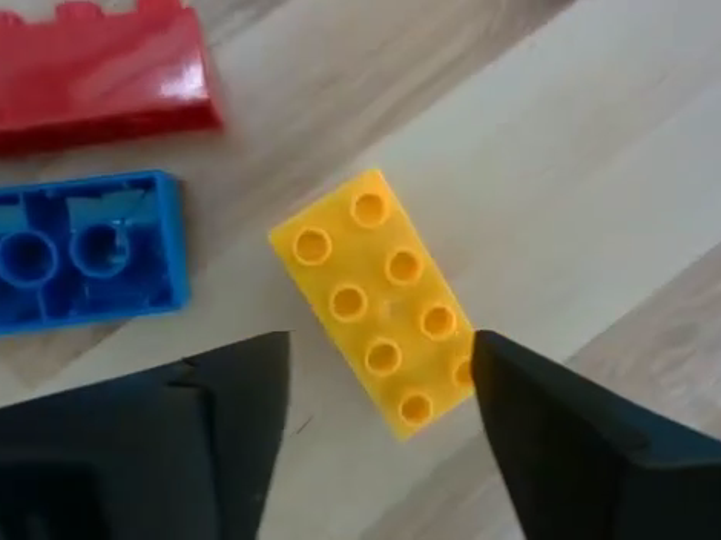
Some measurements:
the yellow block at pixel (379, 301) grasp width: 0.034m
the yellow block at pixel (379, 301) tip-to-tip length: 0.065m
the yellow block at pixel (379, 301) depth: 0.131m
